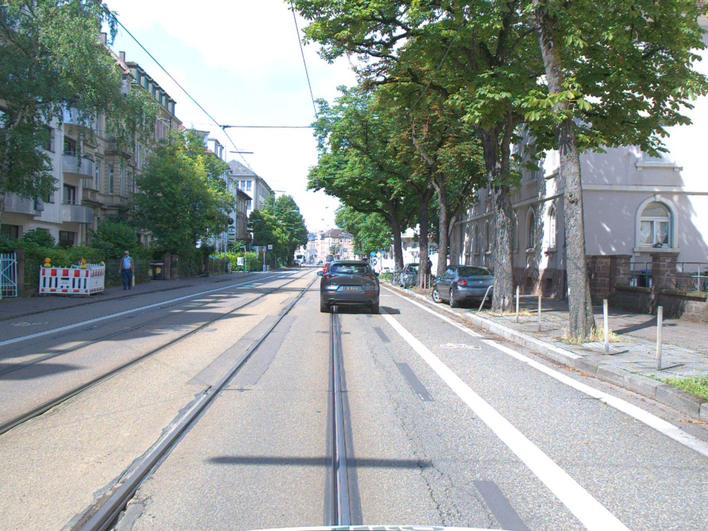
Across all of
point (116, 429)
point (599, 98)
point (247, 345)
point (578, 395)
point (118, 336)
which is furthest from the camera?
point (599, 98)

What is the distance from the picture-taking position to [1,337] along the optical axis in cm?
1402

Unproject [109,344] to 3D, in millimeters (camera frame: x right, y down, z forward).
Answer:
(-4456, 1373, 13012)

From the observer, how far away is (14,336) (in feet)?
47.4

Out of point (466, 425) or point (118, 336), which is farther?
point (118, 336)

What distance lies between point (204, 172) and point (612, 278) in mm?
36820

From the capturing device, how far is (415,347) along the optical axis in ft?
43.6

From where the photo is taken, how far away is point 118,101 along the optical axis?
95.5ft

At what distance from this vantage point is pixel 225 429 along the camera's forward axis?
666 cm

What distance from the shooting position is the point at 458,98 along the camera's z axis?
1793 cm

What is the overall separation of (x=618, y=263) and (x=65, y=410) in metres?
19.3

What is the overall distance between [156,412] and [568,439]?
4040 millimetres

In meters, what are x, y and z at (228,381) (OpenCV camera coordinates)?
(-1.64, 1.44, 9.35)

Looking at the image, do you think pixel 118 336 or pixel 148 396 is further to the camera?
pixel 118 336

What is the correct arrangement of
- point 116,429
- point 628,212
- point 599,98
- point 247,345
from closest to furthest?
1. point 116,429
2. point 247,345
3. point 599,98
4. point 628,212

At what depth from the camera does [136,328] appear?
16167 millimetres

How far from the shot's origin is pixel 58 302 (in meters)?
24.5

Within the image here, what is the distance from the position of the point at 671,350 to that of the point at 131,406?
9105 millimetres

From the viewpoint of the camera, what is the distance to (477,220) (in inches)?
1752

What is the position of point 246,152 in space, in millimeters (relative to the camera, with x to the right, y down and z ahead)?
(-7649, -7646, 50538)

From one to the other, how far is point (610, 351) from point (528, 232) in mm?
21308

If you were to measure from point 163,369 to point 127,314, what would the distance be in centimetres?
1080

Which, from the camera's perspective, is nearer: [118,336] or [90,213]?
[118,336]
